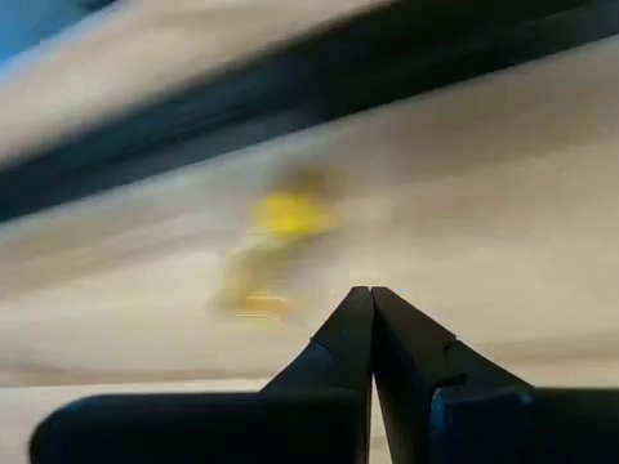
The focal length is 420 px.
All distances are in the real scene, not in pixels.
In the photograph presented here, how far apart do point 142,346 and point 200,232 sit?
0.264 feet

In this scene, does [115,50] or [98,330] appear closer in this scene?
[115,50]

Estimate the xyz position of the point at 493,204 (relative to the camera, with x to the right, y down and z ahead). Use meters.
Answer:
(0.048, -0.007, 0.107)

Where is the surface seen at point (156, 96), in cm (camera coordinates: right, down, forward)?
(-4.5, -4.1, 12.9)

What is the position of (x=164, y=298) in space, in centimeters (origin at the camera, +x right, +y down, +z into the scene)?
(-5.9, 2.7, 17.5)

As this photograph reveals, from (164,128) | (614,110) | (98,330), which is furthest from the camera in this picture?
(98,330)

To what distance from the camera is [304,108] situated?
11.3cm

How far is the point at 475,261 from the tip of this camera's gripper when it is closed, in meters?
0.03

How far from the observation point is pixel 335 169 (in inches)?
4.68

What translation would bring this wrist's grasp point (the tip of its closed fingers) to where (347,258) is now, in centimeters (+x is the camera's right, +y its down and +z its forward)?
(-0.6, -1.1, 2.4)

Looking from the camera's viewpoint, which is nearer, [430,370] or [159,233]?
[430,370]

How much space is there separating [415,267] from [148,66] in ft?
0.32

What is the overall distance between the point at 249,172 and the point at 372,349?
75 millimetres

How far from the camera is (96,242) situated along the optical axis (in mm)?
173

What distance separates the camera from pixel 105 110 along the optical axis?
5.45 inches

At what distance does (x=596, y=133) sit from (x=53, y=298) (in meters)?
0.22

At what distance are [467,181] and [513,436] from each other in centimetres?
7.9

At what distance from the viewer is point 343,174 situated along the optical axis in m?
0.12

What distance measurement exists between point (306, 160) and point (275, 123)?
0.01 metres

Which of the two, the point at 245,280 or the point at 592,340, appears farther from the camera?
the point at 245,280

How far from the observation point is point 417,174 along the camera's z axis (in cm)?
11.1

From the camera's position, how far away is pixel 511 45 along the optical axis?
0.09m

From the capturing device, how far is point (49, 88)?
5.59 inches

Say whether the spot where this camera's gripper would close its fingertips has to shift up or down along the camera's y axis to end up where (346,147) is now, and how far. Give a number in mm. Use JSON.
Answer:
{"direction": "up", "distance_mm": 42}

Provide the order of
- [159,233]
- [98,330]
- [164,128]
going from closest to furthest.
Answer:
[164,128]
[159,233]
[98,330]

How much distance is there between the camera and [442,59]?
0.312ft

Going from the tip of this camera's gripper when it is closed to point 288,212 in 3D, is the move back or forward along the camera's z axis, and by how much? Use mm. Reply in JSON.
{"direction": "forward", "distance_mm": 24}
